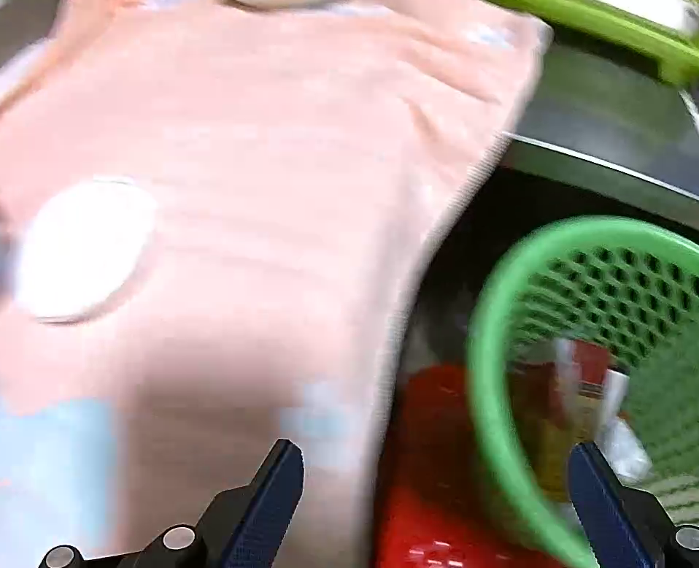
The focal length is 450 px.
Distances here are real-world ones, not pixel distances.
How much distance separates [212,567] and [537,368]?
33.8 centimetres

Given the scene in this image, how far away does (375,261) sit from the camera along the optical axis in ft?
0.774

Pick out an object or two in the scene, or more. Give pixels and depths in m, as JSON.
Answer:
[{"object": "steel bench", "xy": [615, 129], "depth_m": 0.321}, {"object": "pale pink towel", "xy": [257, 151], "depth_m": 0.277}]

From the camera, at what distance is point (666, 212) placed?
0.298 m

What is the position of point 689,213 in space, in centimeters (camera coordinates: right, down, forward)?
(27.3, -6.7, 29.0)

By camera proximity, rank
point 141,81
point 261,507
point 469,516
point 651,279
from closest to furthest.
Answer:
1. point 261,507
2. point 651,279
3. point 141,81
4. point 469,516

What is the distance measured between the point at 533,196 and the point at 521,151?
0.201 feet

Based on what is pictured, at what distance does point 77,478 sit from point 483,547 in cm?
38.2

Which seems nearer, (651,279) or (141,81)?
(651,279)

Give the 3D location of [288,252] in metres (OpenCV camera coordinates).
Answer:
(-0.031, -0.016, 0.229)

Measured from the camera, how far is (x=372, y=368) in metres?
0.226

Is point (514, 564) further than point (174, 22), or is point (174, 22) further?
point (174, 22)

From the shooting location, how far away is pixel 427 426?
0.458 metres

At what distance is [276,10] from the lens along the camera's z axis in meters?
0.431

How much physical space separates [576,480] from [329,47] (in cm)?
38.0

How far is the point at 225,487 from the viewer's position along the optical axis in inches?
6.42

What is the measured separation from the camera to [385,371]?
0.244 meters

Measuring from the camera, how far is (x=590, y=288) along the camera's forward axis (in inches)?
13.28
